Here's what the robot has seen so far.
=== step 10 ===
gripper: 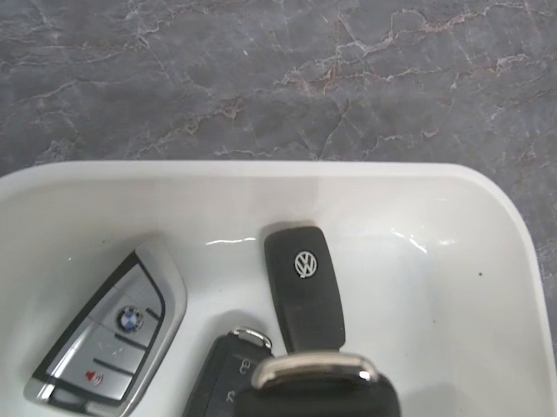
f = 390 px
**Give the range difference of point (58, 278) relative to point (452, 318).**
-0.041 metres.

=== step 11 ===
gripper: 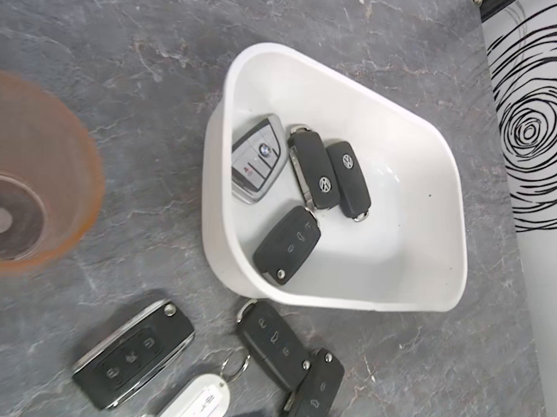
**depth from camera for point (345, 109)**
Around 0.345 metres.

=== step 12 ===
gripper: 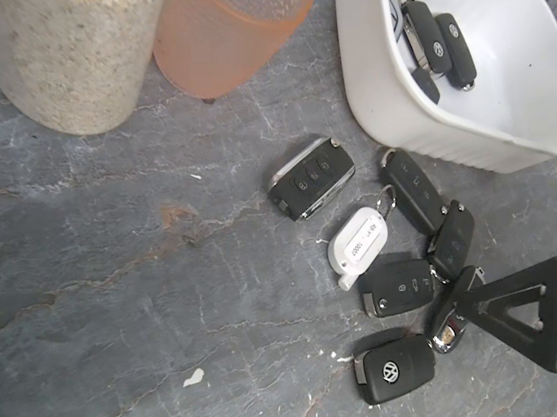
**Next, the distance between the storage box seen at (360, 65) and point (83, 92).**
Approximately 0.173 metres.

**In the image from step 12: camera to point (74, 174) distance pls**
0.208 metres, roughly.

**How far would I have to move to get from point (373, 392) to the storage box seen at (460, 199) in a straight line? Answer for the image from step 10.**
Looks like 0.152 metres.

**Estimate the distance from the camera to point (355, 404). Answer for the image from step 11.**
Its depth is about 0.321 metres.

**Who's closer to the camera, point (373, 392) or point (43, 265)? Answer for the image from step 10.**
Closer: point (373, 392)

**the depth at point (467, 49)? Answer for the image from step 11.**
Depth: 0.586 metres.

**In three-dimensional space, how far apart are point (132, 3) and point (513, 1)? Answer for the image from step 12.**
They're about 0.388 metres apart.

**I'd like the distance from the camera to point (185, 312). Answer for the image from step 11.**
I'd estimate 0.266 metres.

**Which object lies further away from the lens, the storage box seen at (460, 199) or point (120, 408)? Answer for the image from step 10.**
The storage box seen at (460, 199), I'd say.

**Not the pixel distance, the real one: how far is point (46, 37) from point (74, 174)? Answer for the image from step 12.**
Looks like 0.069 metres.

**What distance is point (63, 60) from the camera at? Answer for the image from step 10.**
It's 0.209 metres away.

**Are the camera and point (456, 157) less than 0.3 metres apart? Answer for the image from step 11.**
no

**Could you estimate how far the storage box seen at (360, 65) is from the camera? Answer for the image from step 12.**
I'd say 0.278 metres.

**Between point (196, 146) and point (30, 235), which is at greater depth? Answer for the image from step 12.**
Looks like point (196, 146).

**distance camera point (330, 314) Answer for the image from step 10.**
About 0.195 metres from the camera.

